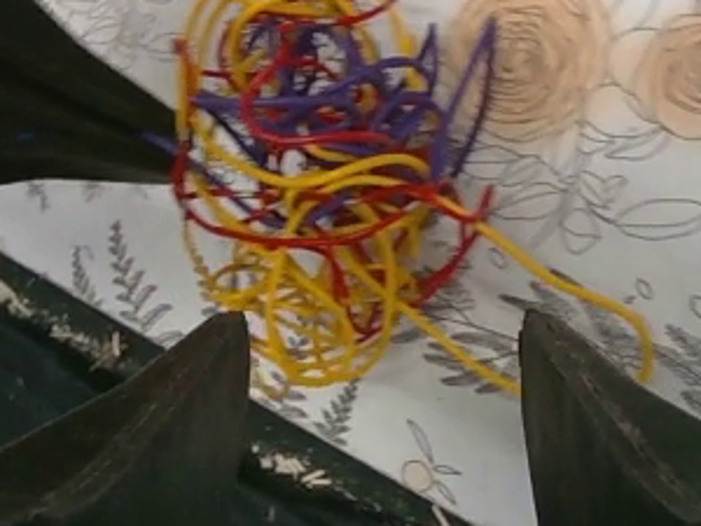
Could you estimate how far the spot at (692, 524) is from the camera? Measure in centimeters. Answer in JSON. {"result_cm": 6.7}
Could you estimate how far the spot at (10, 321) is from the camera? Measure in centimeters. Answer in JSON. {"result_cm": 33.0}
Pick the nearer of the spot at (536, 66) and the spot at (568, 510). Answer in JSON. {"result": "spot at (568, 510)"}
